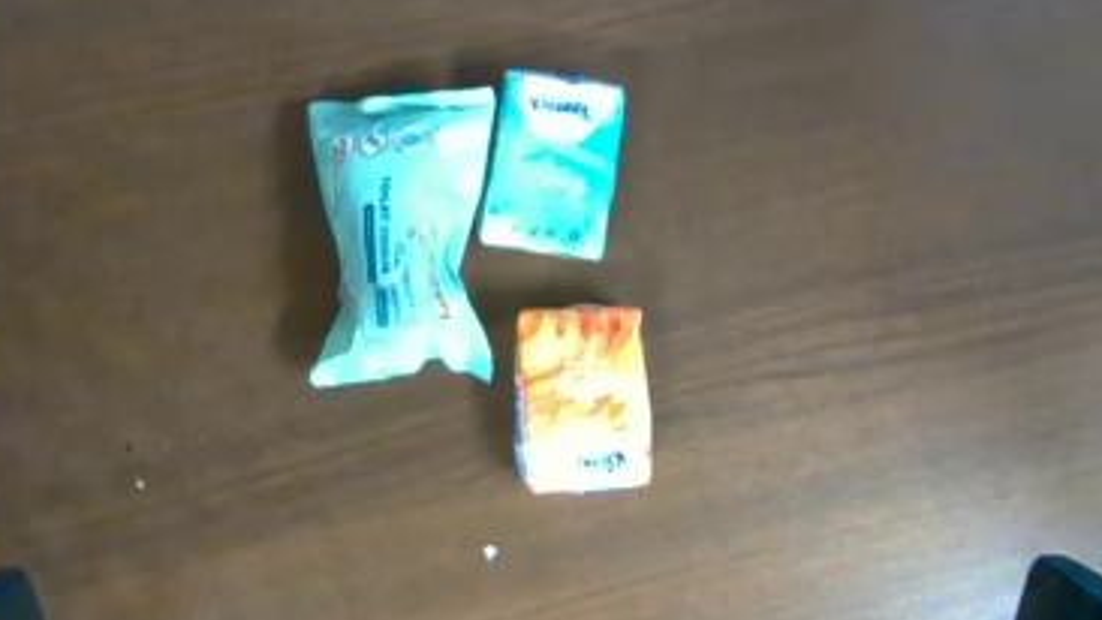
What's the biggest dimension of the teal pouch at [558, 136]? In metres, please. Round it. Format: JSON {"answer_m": 0.07}
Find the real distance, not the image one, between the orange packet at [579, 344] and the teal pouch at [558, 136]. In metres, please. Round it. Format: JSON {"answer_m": 0.09}
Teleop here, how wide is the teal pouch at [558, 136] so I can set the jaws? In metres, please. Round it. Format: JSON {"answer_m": 0.05}
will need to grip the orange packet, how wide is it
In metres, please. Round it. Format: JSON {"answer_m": 0.06}
